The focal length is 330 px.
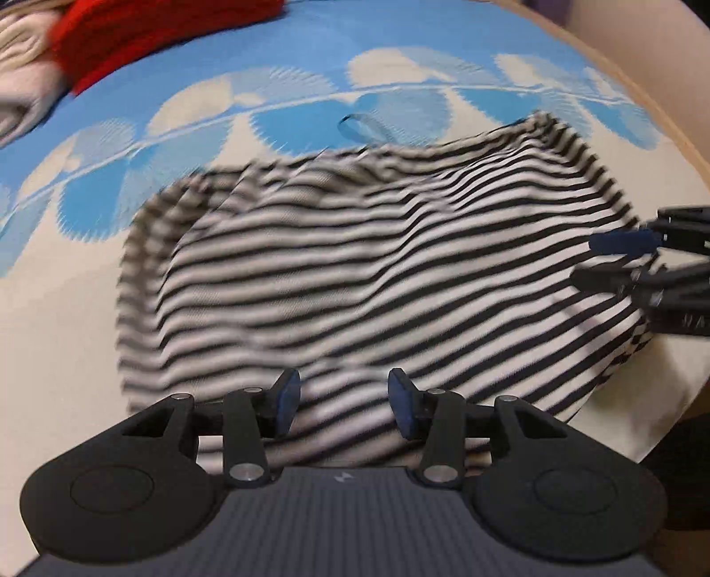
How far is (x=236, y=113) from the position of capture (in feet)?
1.224

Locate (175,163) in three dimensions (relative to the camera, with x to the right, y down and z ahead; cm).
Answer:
(-20.5, -15.7, 33.1)

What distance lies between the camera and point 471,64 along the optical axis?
0.450 metres

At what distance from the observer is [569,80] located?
0.466 m

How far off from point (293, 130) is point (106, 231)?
0.245 m

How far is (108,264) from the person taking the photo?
0.879 feet

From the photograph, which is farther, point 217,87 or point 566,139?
point 217,87

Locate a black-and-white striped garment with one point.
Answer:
(355, 275)

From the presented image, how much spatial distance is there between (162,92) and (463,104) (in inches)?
19.64

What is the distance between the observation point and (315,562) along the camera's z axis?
3.8cm

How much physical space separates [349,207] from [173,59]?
65.4 centimetres

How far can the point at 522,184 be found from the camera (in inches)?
9.38

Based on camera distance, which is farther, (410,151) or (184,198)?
(410,151)

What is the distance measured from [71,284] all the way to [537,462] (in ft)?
1.293

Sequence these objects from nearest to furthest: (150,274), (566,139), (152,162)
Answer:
(150,274), (566,139), (152,162)

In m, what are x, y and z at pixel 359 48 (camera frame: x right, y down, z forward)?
(0.020, -0.441, 0.469)

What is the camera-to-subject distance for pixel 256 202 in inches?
9.03

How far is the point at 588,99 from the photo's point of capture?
0.434 m
